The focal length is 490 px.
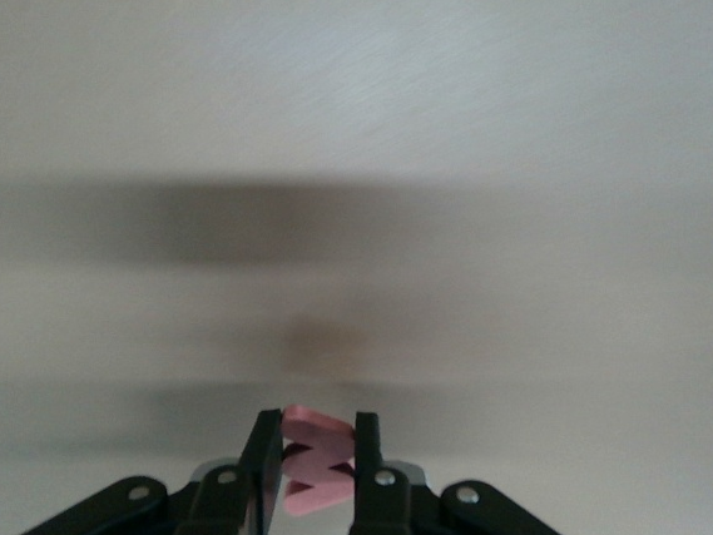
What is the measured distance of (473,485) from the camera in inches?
4.37

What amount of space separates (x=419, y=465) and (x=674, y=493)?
0.11 m

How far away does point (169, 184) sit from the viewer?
0.17 metres

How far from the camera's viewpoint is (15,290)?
17.4 cm

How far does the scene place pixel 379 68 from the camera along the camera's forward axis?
16.1cm

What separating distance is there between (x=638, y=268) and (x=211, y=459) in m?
0.18

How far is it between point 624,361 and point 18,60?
0.793 feet

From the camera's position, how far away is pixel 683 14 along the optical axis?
0.16 m

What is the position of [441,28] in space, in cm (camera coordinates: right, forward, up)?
(2.8, 15.9, 7.9)

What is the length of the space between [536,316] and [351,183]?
0.09m

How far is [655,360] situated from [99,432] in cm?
22.0

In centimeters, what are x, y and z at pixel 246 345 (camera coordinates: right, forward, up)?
(-4.1, 18.2, -2.9)

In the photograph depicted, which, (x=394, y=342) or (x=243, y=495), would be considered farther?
(x=394, y=342)

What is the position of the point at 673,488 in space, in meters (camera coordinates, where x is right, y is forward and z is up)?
(0.133, 0.203, -0.093)

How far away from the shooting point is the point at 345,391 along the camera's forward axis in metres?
0.19

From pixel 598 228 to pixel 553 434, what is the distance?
8.4 centimetres

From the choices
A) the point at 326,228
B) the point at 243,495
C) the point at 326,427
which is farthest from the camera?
the point at 326,228

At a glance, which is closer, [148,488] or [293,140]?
[148,488]

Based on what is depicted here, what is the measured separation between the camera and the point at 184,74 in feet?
0.52

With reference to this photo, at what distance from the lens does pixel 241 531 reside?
95mm

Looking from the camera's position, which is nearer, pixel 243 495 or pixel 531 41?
pixel 243 495

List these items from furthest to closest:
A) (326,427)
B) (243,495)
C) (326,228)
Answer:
(326,228), (326,427), (243,495)

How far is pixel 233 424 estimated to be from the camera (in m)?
0.19
